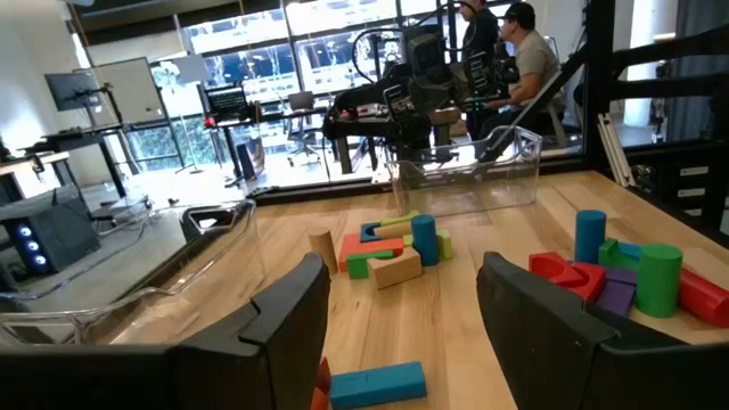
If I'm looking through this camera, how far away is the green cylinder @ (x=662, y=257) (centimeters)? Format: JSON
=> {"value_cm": 30}
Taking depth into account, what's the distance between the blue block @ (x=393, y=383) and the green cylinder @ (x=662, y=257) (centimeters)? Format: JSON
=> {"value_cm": 24}
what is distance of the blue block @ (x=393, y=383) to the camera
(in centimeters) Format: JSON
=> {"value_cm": 27}
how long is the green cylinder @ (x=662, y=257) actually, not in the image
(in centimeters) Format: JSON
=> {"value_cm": 6}
